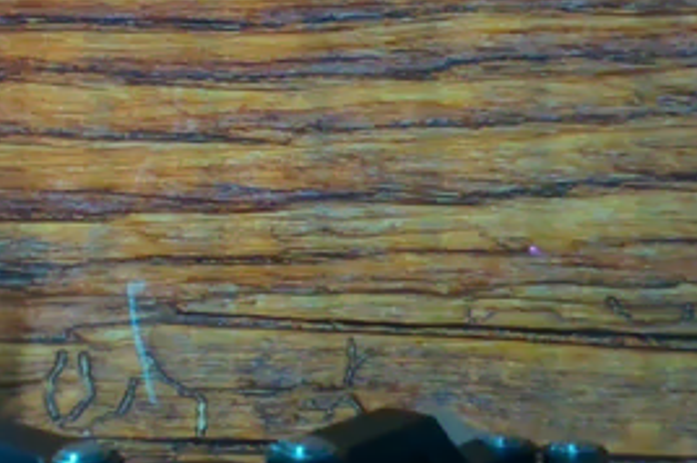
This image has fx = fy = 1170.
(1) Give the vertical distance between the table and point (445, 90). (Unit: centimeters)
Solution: 0.0
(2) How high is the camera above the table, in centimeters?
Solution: 41.1
